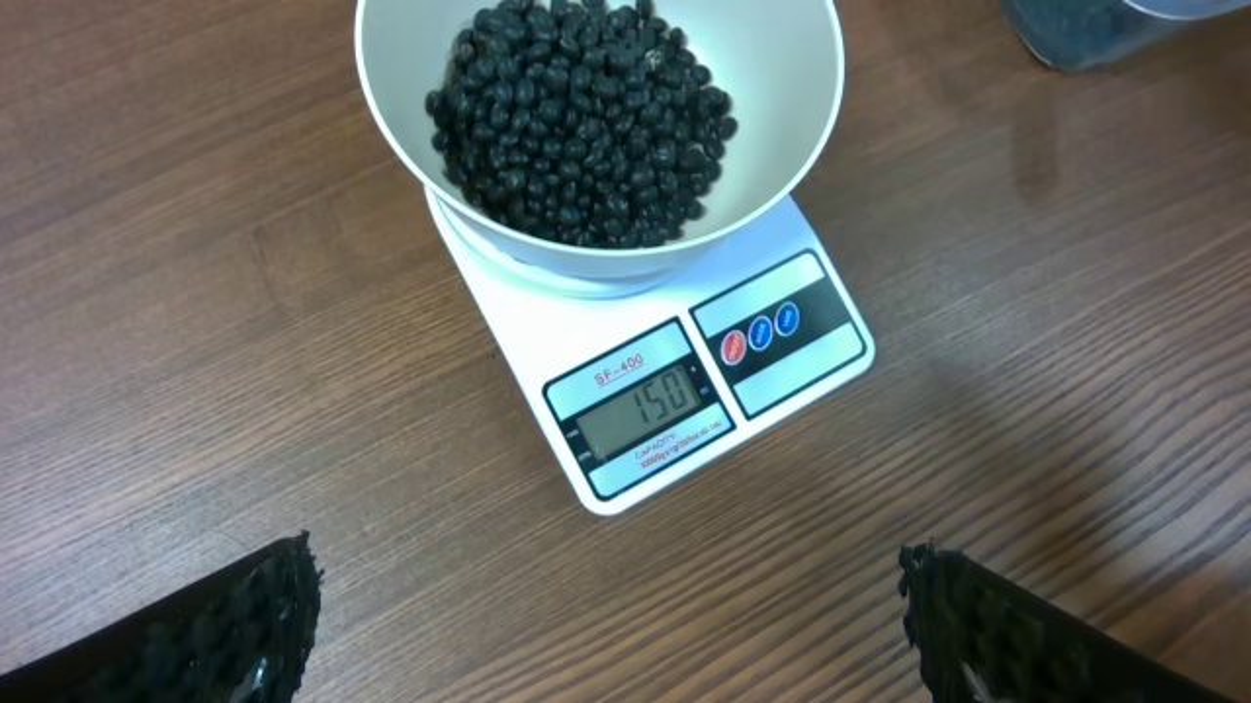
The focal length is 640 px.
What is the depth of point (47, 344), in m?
0.272
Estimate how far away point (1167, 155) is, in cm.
35.5
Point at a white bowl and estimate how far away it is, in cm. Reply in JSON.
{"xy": [767, 45], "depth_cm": 26.3}
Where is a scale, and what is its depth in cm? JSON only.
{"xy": [667, 362], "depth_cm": 27.6}
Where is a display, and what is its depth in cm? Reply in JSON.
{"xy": [661, 399], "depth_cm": 27.3}
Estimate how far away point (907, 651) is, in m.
0.277
